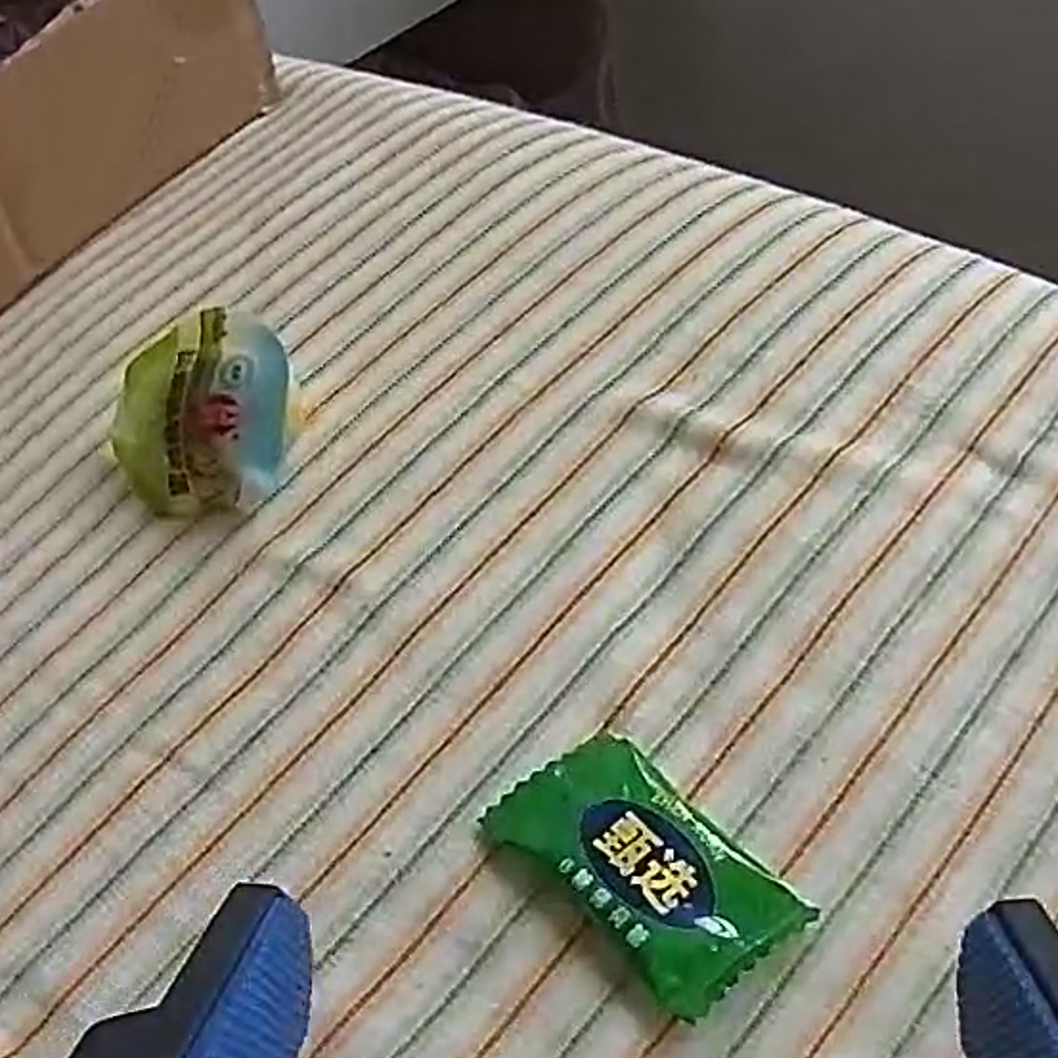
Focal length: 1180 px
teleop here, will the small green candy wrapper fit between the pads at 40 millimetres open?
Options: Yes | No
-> Yes
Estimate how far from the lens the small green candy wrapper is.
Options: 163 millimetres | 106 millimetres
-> 163 millimetres
